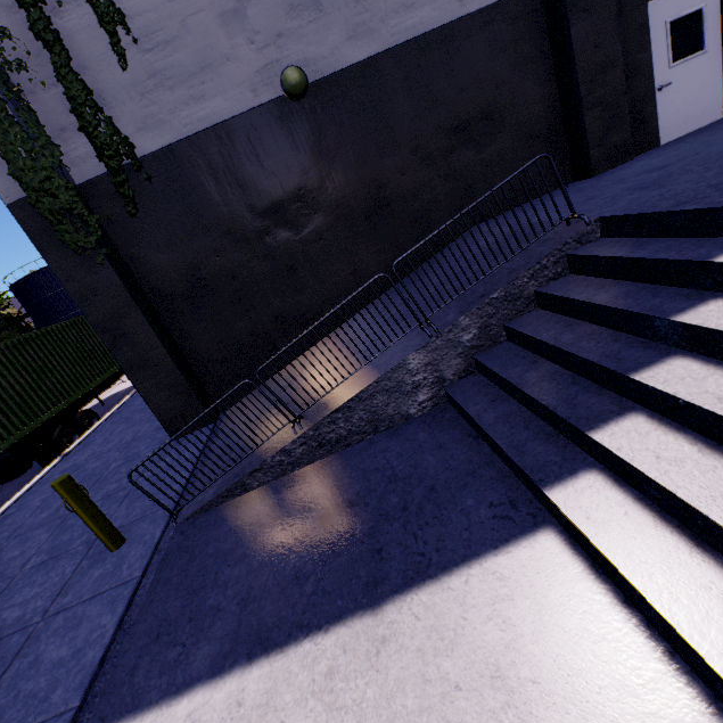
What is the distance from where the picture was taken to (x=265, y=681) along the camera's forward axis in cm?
262

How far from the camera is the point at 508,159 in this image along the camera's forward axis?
7410 mm

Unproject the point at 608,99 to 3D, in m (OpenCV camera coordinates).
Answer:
(4.66, -4.94, 6.87)

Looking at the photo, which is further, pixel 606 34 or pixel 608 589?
pixel 606 34

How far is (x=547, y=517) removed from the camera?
2894mm

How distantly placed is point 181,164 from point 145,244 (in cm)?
161

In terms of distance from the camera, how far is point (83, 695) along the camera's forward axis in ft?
10.1

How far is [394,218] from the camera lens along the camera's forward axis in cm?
742

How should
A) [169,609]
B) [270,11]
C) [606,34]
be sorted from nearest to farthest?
[169,609] < [270,11] < [606,34]

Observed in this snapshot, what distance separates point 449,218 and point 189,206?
5.11 metres

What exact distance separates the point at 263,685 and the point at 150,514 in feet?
11.8

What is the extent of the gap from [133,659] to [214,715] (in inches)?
47.7

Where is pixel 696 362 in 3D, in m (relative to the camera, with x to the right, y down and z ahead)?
(2.50, 0.01, 2.73)

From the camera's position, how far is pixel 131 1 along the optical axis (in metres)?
5.79

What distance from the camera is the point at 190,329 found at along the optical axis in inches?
295

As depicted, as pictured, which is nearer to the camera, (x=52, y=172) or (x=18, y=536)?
(x=52, y=172)

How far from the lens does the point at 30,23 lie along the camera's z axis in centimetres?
562

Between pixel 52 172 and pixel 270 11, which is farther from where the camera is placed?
pixel 270 11

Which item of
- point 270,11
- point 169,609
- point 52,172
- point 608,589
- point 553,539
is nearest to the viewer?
point 608,589

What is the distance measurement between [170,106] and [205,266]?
2709 mm

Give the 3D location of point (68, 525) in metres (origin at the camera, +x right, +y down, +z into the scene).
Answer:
(-4.86, 2.72, 6.05)

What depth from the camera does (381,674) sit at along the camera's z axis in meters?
2.38

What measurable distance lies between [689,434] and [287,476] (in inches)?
163
